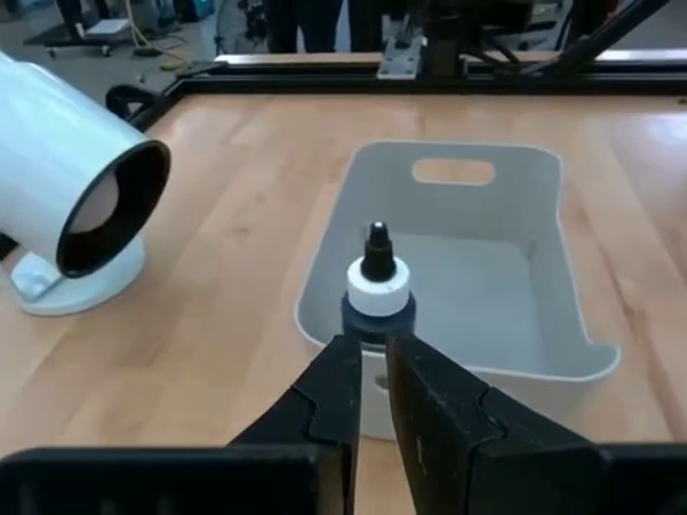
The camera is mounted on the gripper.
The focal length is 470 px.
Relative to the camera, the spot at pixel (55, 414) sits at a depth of 27.3 cm.
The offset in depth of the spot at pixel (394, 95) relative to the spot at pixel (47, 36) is -323.4 cm.
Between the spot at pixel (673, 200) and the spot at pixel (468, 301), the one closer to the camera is the spot at pixel (468, 301).
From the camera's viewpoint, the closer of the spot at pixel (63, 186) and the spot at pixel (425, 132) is the spot at pixel (63, 186).
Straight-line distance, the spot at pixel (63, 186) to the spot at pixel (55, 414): 13.8 cm.
